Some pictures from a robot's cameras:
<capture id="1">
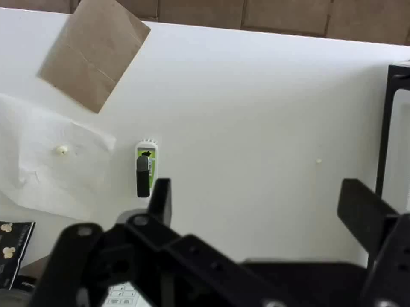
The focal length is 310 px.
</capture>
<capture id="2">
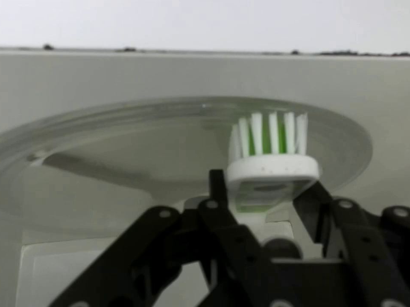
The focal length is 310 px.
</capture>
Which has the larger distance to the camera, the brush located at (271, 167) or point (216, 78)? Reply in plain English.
Depth comparison of the brush located at (271, 167) and point (216, 78): the farther is the brush located at (271, 167).
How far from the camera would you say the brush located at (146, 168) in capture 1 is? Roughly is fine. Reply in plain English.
The distance between the camera and the brush located at (146, 168) in capture 1 comes out to 481 mm.
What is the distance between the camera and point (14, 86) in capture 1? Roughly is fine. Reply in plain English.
Point (14, 86) in capture 1 lies at roughly 492 mm from the camera.
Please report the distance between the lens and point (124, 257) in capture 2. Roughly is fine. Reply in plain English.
Point (124, 257) in capture 2 is at a depth of 94 mm.
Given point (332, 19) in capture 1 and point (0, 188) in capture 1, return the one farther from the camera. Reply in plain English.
Of the pair point (332, 19) in capture 1 and point (0, 188) in capture 1, the one farther out is point (332, 19) in capture 1.
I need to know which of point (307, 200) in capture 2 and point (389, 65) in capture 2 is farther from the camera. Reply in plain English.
In terms of distance to the camera, between point (307, 200) in capture 2 and point (389, 65) in capture 2 the larger belongs to point (307, 200) in capture 2.
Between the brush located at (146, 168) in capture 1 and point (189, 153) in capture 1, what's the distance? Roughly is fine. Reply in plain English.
The 3D distance between the brush located at (146, 168) in capture 1 and point (189, 153) in capture 1 comes to 90 mm.
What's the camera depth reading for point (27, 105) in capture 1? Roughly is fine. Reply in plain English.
The image puts point (27, 105) in capture 1 at a depth of 503 mm.
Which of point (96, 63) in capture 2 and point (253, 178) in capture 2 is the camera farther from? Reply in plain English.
Looking at point (96, 63) in capture 2 and point (253, 178) in capture 2, the one further back is point (253, 178) in capture 2.
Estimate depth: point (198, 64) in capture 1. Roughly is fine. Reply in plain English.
Along the camera's viewing axis, point (198, 64) in capture 1 is 490 mm out.
